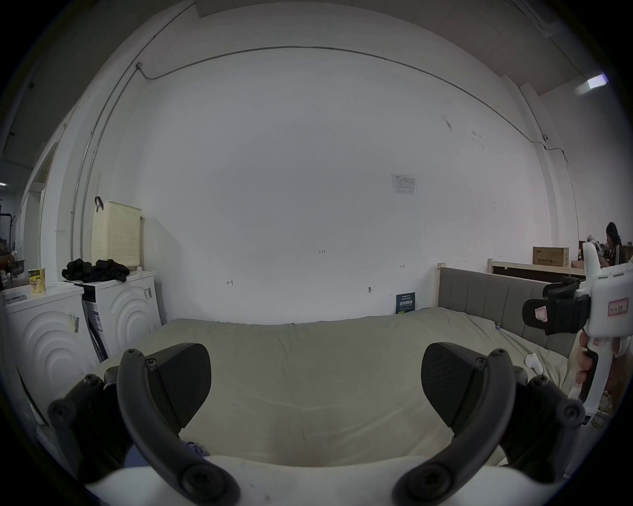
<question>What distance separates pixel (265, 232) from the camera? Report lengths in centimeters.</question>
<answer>121.1cm, roughly.</answer>
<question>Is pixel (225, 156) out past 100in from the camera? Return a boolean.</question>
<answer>false</answer>
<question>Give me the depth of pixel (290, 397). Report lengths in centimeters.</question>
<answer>About 49.1cm.</answer>
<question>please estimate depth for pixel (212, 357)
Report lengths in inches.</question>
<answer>The depth is 26.5in.</answer>
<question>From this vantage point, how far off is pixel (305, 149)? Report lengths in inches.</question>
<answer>About 48.0in.</answer>
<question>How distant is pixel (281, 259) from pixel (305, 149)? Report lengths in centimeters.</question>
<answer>Roughly 80.4cm in a straight line.</answer>
